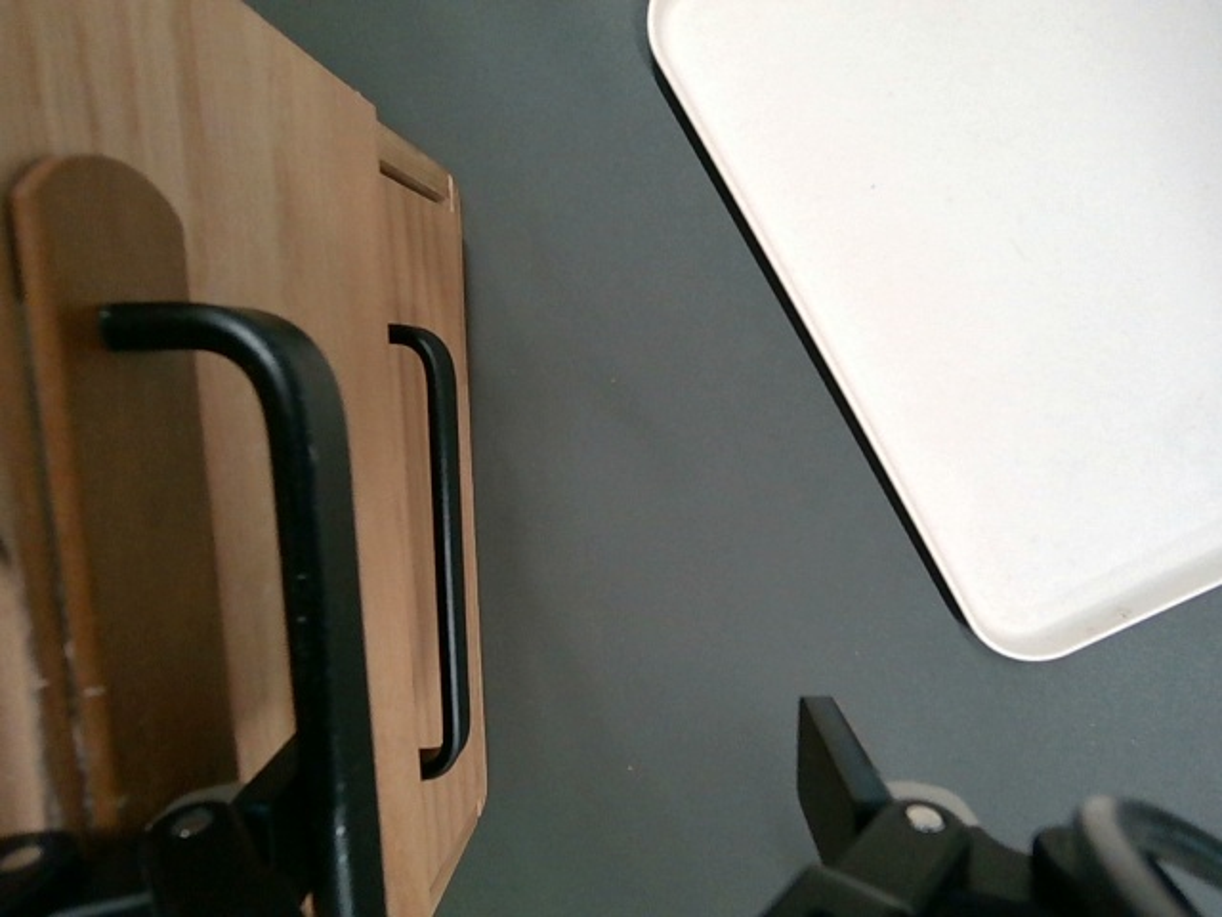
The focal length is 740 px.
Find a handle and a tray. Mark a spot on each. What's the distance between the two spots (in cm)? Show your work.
Handle: at (430, 348), depth ≈ 25.2 cm
Tray: at (974, 186), depth ≈ 34.5 cm
Gap in the image plane ≈ 25.0 cm
Depth gap = 34.5 − 25.2 = 9.3 cm
Total distance = √(gap in the image plane² + depth gap²) = √(25.0² + 9.3²) = 26.7 cm
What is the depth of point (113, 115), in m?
0.130
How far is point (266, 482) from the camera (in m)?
0.167
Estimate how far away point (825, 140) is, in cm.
35.0
